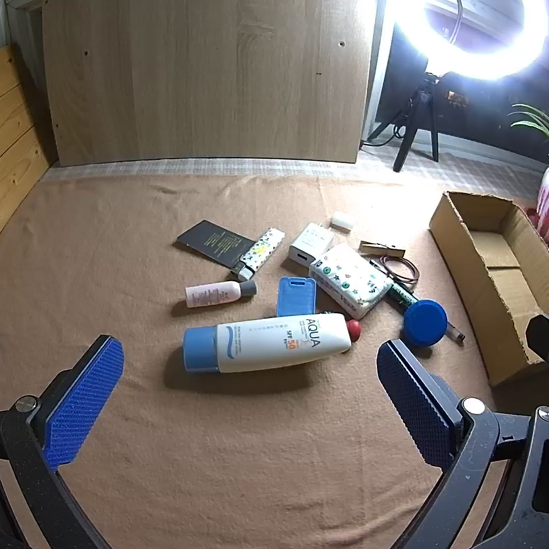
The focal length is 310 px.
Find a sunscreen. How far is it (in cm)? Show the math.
Location: (270, 343)
Opposite edges: (263, 318), (269, 369)
Size in pixels = √((269 - 263)² + (369 - 318)²) = 51 px
True size ≈ 4.4 cm
Distance = focal length × true size / size in pixels = 310 × 4.4 / 51 = 26.7 cm
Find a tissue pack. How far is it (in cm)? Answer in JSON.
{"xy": [349, 279], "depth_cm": 29.6}
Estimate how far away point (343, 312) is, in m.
0.30
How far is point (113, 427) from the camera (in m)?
0.21
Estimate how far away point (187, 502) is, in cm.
17.5
